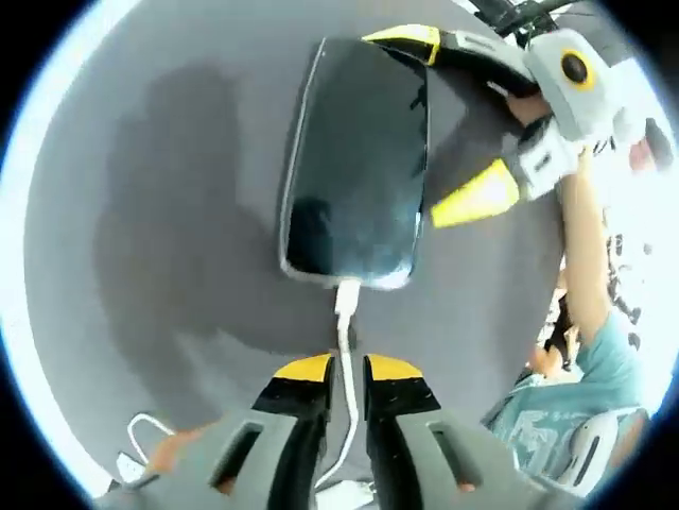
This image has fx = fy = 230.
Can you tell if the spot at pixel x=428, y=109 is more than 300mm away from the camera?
no
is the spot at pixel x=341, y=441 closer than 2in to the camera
no
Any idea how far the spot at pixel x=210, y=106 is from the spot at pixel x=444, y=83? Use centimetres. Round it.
16cm
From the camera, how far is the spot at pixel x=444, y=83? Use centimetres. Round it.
12cm
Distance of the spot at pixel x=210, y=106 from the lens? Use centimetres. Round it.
9cm
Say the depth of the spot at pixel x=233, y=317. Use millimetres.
103mm
